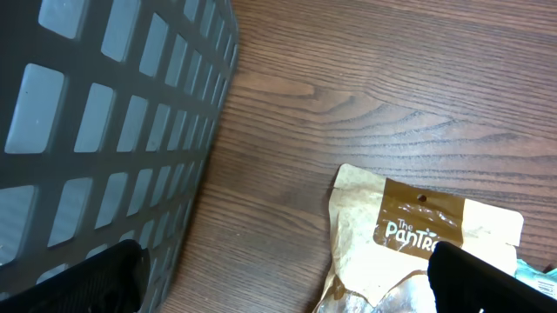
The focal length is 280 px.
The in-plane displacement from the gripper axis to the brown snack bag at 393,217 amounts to 98 millimetres to the right and 81 millimetres down.
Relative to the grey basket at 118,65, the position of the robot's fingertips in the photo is lower.
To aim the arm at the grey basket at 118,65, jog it 64 millimetres to the left and 56 millimetres up.
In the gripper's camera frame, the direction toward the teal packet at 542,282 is down.
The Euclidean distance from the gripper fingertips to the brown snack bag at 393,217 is 177 millimetres.
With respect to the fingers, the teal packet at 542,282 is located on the right.
